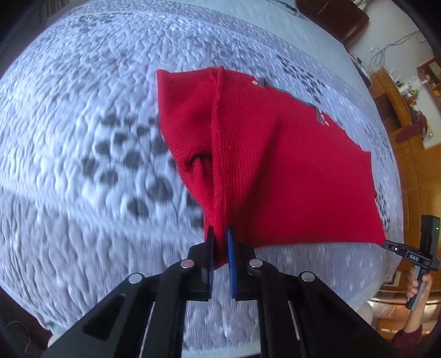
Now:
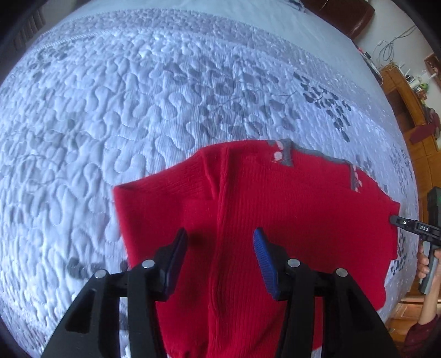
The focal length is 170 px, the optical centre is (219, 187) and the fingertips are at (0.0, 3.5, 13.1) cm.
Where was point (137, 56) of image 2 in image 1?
[169, 29]
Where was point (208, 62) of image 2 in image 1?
[215, 39]
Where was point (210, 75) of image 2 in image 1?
[216, 46]
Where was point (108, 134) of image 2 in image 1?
[151, 62]
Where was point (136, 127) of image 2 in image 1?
[170, 61]
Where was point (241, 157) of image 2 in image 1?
[230, 75]
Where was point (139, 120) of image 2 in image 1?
[172, 59]
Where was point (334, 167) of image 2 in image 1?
[300, 104]
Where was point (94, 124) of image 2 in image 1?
[141, 56]
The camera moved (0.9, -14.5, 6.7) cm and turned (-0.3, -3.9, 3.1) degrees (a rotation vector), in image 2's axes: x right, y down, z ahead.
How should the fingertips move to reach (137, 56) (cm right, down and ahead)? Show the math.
In image 1: (169, 29)
Lens distortion: too large to triangulate
Depth by eye: about 17.2 cm
Right of the camera: about -12.2 cm
Down from the camera: about -19.5 cm
From the fingertips = (right, down, depth) - fingertips = (-12.2, -19.5, 17.2) - (0.0, 3.5, 13.1) = (-12.2, -23.0, 4.1) cm
If I closed now, would that point be between the fingertips? no
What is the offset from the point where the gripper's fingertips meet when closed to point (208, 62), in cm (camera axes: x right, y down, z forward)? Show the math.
In image 1: (215, 39)
Lens distortion: too large to triangulate
Depth by eye: about 21.0 cm
Right of the camera: about -1.8 cm
Down from the camera: about -19.3 cm
From the fingertips = (right, down, depth) - fingertips = (-1.8, -19.3, 21.0) - (0.0, 3.5, 13.1) = (-1.8, -22.8, 7.9) cm
If I closed now, would that point be between the fingertips? no
